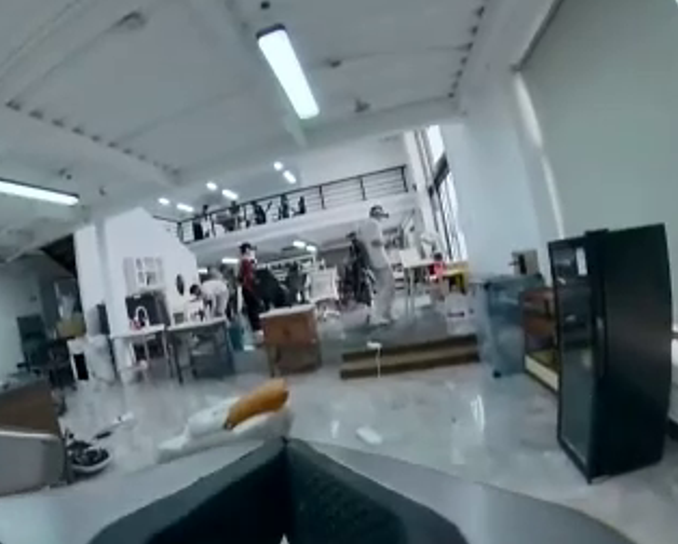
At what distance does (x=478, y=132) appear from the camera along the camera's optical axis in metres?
3.323

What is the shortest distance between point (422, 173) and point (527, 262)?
131.47 inches

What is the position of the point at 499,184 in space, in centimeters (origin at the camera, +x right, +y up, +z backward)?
(161.0, 86.6, -311.2)

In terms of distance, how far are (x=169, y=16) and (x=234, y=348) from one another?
12.211ft

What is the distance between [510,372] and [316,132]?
10.347 feet

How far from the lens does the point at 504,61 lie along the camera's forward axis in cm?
244.1

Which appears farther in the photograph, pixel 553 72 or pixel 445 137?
pixel 445 137

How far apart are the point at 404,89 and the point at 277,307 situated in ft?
9.790

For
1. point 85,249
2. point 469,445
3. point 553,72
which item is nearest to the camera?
point 469,445

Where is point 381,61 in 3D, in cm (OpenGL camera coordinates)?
(41.4, 186.0, -264.9)

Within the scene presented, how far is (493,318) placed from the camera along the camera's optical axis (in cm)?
256.4

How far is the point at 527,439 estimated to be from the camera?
1.580m

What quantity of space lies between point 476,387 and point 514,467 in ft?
3.621

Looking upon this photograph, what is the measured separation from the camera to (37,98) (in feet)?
5.604

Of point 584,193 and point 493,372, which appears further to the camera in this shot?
point 493,372

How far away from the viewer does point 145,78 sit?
205.1 cm

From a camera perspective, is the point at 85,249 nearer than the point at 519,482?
No

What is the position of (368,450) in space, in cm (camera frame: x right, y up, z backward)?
(19.3, -104.3, -178.2)

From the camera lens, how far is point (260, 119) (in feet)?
10.519

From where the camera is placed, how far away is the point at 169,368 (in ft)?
13.059

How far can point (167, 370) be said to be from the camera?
4.005m

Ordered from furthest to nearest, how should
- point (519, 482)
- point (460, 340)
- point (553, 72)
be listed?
point (460, 340) > point (553, 72) > point (519, 482)

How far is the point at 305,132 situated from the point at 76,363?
14.957 feet
